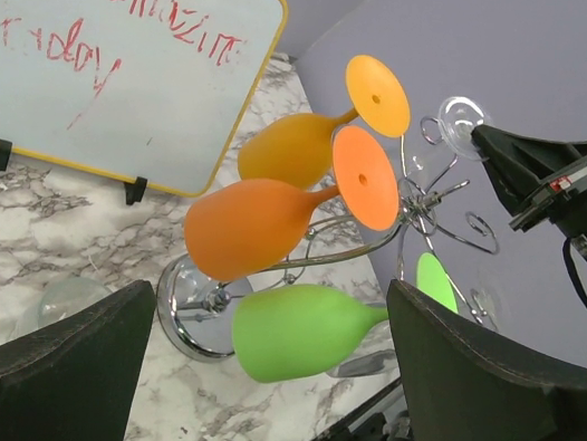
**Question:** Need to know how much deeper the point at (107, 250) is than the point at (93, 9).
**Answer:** 7.6 cm

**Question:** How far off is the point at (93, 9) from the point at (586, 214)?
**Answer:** 49.7 cm

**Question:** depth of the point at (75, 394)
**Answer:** 9.4 cm

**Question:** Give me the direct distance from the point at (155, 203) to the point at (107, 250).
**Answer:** 10.0 cm

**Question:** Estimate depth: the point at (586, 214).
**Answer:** 37.2 cm

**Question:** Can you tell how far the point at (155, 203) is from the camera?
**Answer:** 58.5 cm

